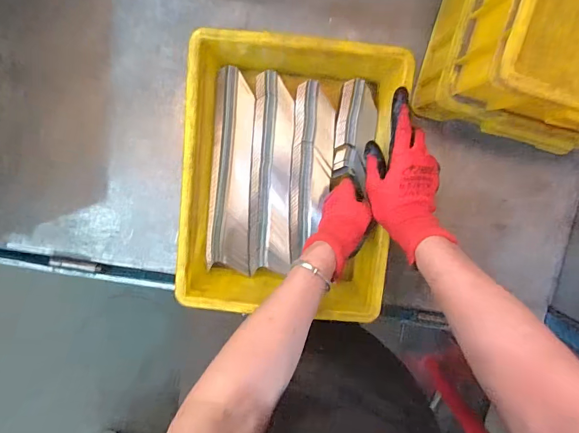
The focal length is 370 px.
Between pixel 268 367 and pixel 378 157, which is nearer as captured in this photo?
pixel 268 367

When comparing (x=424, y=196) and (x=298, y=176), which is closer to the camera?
(x=424, y=196)

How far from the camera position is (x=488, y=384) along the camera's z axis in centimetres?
31.4

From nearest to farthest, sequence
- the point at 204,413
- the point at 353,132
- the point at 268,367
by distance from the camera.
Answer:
the point at 204,413 < the point at 268,367 < the point at 353,132

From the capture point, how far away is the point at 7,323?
0.643 metres

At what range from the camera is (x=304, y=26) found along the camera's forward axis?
21.19 inches

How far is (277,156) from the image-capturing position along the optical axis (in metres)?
0.535

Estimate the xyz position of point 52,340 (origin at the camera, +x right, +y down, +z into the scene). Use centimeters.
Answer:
(-45.6, 23.8, 71.9)

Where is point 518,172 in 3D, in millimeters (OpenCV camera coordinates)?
(351, -68, 573)

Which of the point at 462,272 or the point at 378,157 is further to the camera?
the point at 378,157

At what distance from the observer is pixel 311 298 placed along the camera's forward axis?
0.401 m

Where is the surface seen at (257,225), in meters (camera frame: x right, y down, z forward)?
(-0.047, 0.014, 0.549)

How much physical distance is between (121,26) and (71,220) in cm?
30.3

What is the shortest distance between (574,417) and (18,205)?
2.364ft

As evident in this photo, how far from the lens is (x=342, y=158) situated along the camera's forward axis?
53.5cm

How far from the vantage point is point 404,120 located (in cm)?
42.1

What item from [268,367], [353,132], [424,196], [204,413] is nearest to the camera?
[204,413]

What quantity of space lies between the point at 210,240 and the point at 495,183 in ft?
1.452

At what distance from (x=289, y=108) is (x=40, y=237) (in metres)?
0.444

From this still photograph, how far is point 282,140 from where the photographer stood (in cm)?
53.0

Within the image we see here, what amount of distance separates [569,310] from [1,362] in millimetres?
929

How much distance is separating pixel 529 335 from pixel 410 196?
0.176 m

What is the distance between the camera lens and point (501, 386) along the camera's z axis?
11.88 inches
